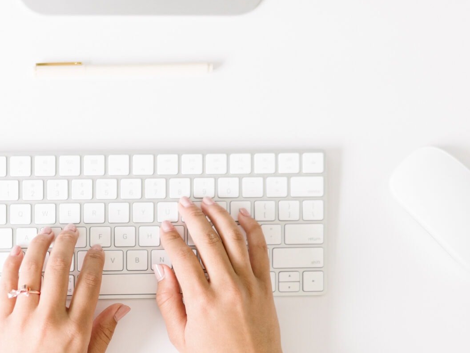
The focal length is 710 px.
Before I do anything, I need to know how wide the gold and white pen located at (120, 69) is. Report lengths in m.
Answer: 0.009 m
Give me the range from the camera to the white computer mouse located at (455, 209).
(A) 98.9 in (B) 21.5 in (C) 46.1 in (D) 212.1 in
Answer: B
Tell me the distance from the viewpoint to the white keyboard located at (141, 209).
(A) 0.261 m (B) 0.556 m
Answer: B
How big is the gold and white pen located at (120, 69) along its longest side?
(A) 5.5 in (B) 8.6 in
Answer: A
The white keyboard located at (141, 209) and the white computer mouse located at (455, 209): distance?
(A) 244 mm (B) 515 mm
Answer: A
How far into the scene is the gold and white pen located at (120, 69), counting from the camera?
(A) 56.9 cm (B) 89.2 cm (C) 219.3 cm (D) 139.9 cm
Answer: A
